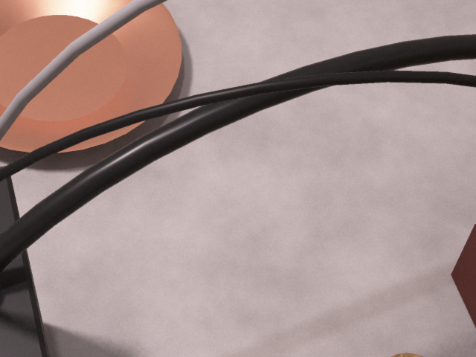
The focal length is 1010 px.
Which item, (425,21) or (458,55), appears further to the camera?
(425,21)

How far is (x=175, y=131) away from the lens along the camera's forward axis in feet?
1.22

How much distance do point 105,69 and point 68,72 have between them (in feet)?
0.08

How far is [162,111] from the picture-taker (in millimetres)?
291

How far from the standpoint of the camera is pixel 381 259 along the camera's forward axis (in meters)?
0.58

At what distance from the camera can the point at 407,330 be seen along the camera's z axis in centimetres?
55.1

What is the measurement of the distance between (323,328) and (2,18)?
11.49 inches

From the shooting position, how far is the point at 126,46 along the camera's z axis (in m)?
0.65

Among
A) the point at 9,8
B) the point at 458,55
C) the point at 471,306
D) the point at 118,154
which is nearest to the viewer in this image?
the point at 118,154

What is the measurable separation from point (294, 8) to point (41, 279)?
261 millimetres

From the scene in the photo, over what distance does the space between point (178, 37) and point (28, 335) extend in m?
0.30

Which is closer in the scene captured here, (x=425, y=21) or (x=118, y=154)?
(x=118, y=154)

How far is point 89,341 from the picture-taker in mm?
536

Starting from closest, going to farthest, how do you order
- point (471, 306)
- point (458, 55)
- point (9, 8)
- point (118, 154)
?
point (118, 154) < point (458, 55) < point (471, 306) < point (9, 8)

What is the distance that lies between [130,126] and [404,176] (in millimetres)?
168

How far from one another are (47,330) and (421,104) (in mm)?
275

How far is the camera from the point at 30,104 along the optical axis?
62.0cm

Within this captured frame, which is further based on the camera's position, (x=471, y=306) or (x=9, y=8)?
(x=9, y=8)

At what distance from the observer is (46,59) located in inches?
25.23

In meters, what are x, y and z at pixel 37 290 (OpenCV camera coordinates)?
(-0.110, 0.061, 0.551)

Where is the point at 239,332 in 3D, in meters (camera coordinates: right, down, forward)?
(0.001, 0.083, 0.544)

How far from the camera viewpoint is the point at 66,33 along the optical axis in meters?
0.66

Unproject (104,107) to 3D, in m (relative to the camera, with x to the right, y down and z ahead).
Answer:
(-0.082, -0.044, 0.620)
